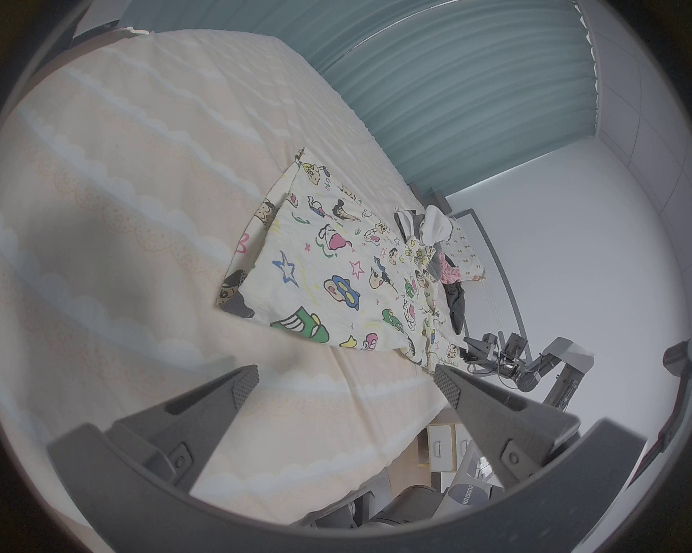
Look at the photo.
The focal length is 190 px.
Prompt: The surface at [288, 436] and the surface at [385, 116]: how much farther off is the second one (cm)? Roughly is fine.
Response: 98 cm

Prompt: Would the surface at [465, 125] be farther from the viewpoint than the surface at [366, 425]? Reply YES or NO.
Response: YES

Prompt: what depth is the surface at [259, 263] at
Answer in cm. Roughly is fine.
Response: 10 cm

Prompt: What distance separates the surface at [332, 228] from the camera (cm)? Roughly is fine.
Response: 21 cm

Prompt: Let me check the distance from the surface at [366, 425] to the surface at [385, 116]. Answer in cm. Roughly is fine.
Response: 164 cm

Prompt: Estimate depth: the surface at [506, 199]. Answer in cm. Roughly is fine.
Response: 139 cm

